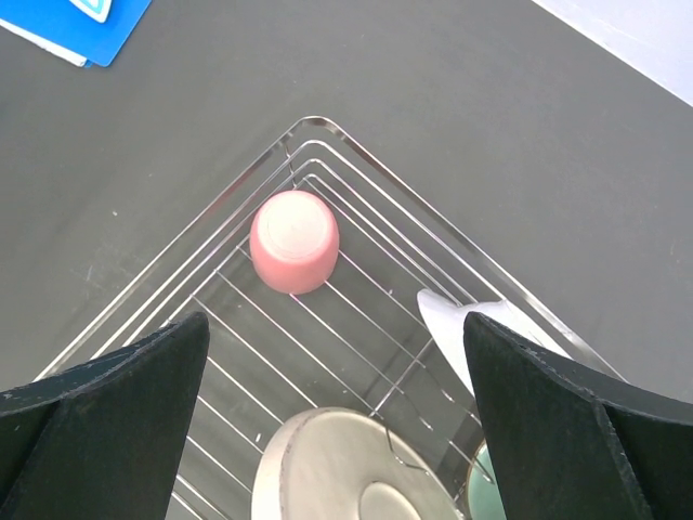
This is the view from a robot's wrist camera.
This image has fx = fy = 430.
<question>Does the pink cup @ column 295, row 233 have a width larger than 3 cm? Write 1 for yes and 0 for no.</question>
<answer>1</answer>
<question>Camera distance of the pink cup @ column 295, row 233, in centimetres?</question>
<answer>It's 29 cm away.</answer>
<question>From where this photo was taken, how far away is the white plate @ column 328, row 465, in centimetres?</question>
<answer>Maybe 29 cm.</answer>
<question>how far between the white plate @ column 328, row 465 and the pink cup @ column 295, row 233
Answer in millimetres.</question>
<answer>Roughly 159 mm.</answer>
